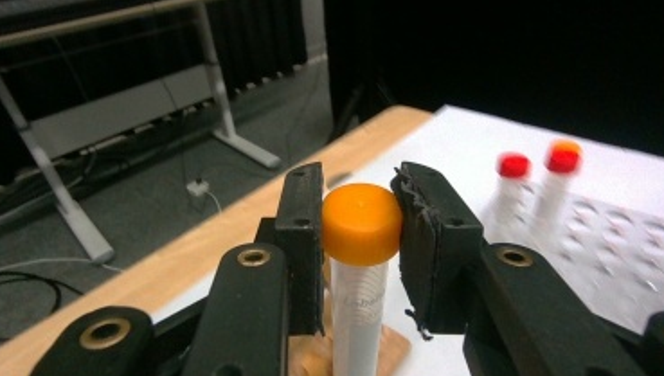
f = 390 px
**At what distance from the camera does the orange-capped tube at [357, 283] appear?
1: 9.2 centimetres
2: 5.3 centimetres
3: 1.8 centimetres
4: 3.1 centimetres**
1: 9.2 centimetres

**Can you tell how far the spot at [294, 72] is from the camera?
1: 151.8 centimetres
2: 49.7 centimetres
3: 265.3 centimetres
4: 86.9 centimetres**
3: 265.3 centimetres

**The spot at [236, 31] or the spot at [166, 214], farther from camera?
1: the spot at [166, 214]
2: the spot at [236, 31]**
2: the spot at [236, 31]

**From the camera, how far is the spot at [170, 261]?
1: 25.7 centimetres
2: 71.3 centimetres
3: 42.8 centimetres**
3: 42.8 centimetres

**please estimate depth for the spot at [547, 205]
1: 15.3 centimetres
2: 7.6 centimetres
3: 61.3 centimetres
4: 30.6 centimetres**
4: 30.6 centimetres

